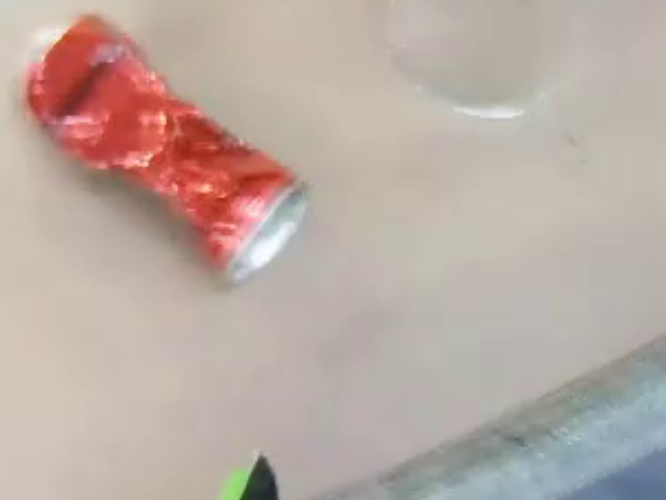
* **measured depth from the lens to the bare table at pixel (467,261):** 351 millimetres
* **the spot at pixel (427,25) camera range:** 383 millimetres
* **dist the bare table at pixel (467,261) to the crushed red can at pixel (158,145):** 142 millimetres
